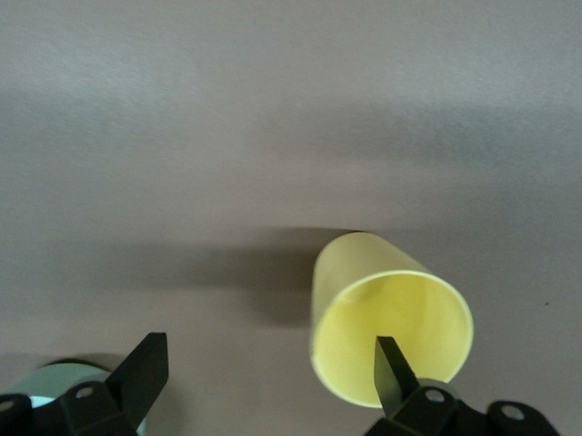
Comparing the spot at (502, 222) with the spot at (332, 371), the nearer to the camera is the spot at (332, 371).
The camera sees the spot at (298, 176) at a depth of 21.7 centimetres.
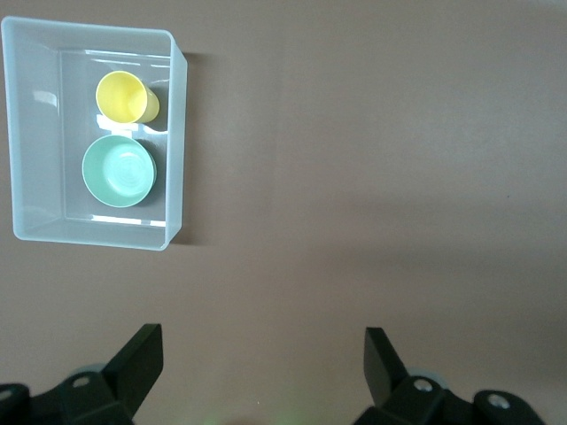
The camera sees the spot at (198, 251) at a depth of 62.8 centimetres.
